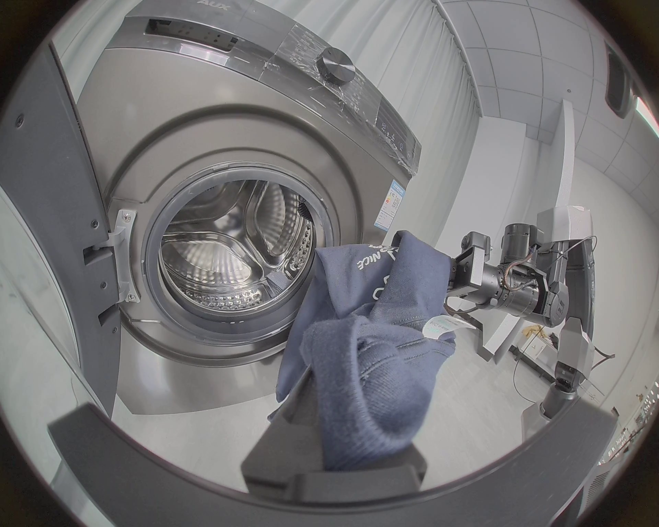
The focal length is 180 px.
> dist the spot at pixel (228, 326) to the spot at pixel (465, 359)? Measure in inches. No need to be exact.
67 in
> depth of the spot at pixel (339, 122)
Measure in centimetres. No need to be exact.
22 cm
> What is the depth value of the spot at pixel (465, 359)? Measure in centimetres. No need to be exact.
114 cm
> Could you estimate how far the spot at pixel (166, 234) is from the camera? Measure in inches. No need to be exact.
15 in
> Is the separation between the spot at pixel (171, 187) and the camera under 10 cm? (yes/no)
no
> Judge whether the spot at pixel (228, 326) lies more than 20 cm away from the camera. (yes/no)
yes
